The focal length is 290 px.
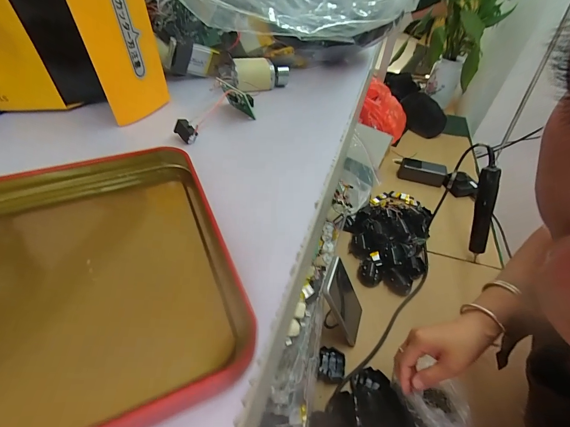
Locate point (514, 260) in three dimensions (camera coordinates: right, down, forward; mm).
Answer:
(325, 67, 414)

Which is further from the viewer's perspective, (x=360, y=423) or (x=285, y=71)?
(x=360, y=423)

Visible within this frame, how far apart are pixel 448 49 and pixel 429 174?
621 mm

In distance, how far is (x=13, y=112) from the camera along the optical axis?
0.505 ft

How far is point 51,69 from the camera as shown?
0.145m

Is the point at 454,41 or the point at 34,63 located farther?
the point at 454,41

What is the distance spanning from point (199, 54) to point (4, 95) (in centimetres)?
10.4

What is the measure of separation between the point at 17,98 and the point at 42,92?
0.041 feet

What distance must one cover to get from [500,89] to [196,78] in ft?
3.713

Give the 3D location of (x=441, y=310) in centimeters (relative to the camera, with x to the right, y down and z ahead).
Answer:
(38.1, 23.7, 71.1)

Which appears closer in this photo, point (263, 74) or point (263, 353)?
point (263, 353)

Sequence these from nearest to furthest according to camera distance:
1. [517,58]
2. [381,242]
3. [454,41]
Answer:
[381,242] → [517,58] → [454,41]

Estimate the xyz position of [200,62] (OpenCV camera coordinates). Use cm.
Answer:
(-5.6, -9.9, 19.1)

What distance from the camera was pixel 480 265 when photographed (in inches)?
27.29

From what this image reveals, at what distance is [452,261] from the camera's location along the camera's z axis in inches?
28.19

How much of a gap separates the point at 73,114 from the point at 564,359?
415mm

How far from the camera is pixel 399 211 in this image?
0.725 m

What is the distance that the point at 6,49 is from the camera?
13.5 cm

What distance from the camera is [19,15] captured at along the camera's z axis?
0.127 meters

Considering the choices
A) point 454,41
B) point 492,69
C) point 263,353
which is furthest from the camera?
point 454,41

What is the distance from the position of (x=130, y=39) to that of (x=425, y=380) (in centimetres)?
46.2

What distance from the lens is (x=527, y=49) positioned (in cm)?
89.0

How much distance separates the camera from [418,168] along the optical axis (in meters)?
0.898
